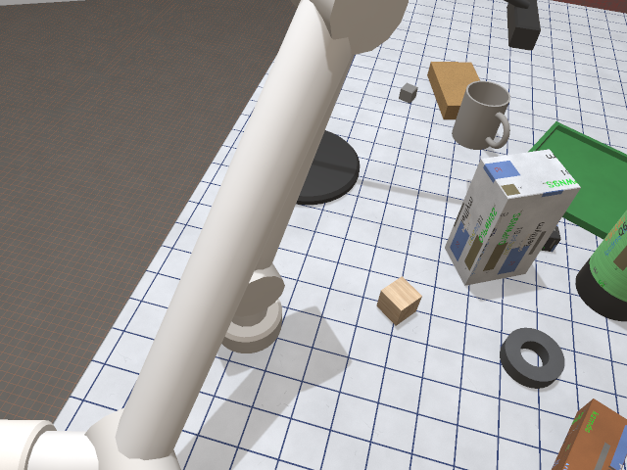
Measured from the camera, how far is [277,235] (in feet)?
1.537

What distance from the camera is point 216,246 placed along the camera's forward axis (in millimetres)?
349

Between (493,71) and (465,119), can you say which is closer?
(465,119)

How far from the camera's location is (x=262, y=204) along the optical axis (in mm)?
346

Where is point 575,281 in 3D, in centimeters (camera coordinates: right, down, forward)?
(34.7, 6.2, 67.4)

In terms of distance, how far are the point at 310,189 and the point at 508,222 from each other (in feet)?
0.919

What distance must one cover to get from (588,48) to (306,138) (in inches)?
39.03

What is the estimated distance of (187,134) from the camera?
73.29 inches

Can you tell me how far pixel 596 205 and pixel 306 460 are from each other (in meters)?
0.571

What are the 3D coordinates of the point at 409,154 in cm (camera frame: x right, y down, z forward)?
(15.6, -13.0, 82.2)

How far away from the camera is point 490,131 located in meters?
0.812

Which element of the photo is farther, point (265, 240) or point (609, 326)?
point (609, 326)

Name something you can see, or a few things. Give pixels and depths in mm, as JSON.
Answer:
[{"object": "block", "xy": [408, 93], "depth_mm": 899}, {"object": "box", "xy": [451, 84], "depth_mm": 903}, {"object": "mug", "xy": [482, 117], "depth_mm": 791}]

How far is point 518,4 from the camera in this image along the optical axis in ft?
1.764

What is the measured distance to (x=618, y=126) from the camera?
2.962 feet

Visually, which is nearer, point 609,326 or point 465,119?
point 609,326

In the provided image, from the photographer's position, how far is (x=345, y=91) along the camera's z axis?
3.031 feet

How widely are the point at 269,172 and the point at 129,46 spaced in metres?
2.174
